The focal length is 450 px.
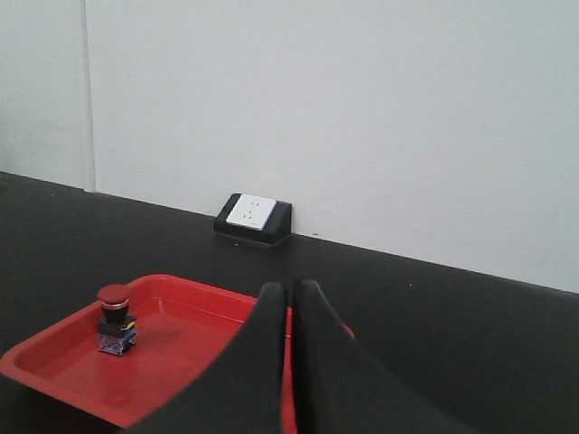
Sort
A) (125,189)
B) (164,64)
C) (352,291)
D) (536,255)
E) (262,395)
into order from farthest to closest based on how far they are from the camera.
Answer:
(125,189), (164,64), (536,255), (352,291), (262,395)

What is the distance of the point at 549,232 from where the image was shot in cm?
79.8

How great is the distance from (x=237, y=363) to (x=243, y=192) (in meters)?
0.96

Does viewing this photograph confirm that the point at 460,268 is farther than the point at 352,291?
Yes

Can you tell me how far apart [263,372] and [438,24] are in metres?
0.84

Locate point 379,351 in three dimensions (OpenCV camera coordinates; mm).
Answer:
(118, 194, 588)

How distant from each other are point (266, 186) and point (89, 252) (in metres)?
0.38

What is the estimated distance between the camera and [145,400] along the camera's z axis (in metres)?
0.47

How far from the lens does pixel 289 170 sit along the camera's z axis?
96.9 centimetres

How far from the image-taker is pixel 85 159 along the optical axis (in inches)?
47.22

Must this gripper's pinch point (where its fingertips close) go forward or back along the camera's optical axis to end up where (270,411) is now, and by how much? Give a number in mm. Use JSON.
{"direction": "back", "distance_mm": 57}

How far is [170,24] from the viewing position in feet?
3.29

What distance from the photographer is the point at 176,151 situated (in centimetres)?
107.8

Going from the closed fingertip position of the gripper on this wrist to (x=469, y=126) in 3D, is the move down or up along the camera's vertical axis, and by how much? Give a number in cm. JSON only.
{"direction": "up", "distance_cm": 16.8}

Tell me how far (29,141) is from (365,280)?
1.04 meters

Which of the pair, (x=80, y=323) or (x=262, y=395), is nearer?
(x=262, y=395)

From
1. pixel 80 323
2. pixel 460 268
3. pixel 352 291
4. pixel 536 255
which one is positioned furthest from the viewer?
pixel 460 268

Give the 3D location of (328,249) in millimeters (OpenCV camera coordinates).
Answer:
(83, 95, 923)

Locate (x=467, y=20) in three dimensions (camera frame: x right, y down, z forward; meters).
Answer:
(0.305, -0.313, 0.771)

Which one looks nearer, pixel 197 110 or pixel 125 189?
pixel 197 110

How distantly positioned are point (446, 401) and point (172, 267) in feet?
1.60

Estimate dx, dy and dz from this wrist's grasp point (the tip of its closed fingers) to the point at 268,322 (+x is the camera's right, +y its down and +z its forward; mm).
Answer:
(-4, -5, -27)

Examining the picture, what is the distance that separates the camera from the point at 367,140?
886 mm

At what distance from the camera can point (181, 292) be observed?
0.66m

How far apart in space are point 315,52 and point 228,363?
2.866 ft

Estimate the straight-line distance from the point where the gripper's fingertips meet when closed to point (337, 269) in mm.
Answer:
715

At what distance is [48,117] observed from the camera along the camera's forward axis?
1.22 metres
